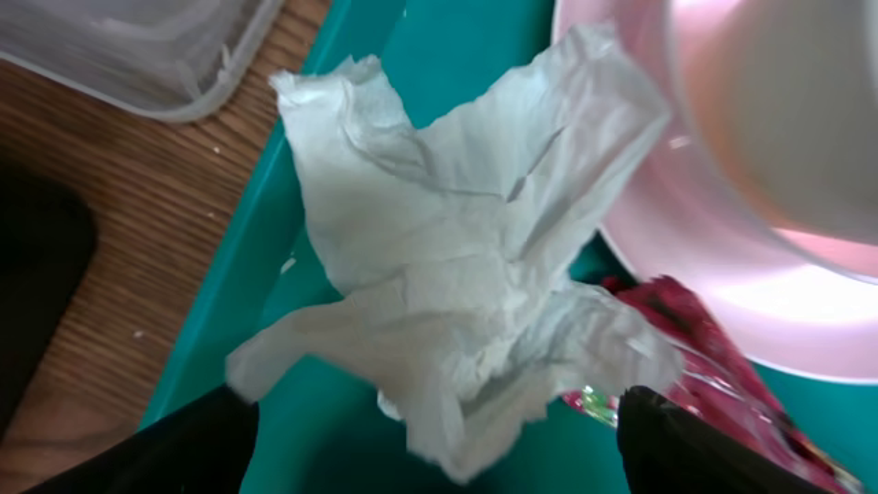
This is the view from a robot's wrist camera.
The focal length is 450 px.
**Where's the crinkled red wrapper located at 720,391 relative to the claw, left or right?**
right

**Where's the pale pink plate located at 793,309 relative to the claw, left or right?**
right

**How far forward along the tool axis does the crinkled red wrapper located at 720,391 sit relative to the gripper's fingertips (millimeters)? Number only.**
21

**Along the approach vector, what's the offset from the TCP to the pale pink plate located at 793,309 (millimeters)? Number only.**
45

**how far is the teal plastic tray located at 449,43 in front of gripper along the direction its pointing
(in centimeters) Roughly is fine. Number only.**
9

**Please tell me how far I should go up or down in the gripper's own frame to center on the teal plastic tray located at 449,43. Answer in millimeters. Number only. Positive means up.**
68

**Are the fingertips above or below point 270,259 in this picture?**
Below.

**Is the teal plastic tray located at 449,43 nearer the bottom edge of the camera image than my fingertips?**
No.

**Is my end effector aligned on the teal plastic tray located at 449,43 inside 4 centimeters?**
No.

